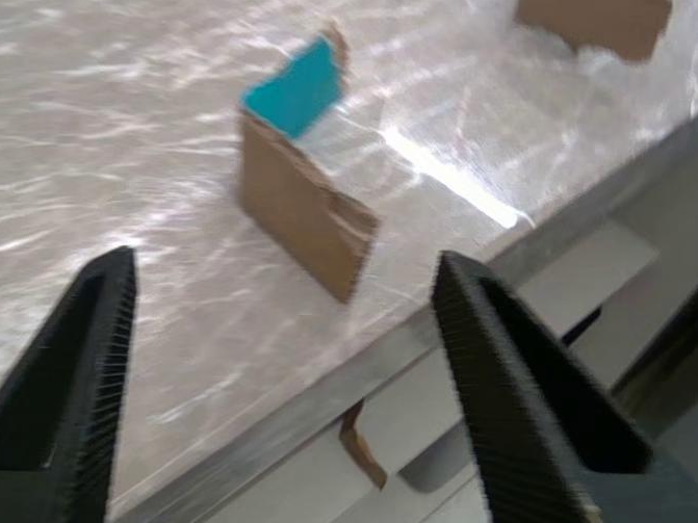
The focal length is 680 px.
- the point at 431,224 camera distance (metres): 0.235
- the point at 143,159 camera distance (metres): 0.243
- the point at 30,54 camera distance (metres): 0.284
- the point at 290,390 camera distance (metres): 0.185
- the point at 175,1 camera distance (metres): 0.324
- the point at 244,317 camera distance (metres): 0.199
